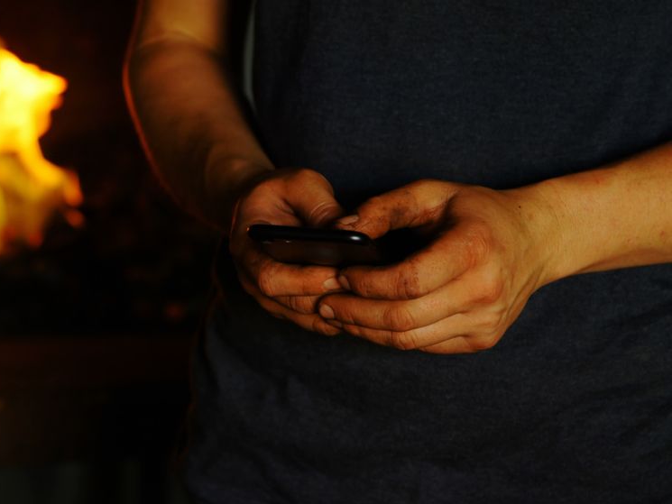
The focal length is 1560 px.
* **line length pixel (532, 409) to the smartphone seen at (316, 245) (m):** 0.3
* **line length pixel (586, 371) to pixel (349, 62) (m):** 0.4
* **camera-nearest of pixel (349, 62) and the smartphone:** smartphone
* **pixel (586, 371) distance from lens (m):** 1.4
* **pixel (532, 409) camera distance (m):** 1.4
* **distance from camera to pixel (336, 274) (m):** 1.3
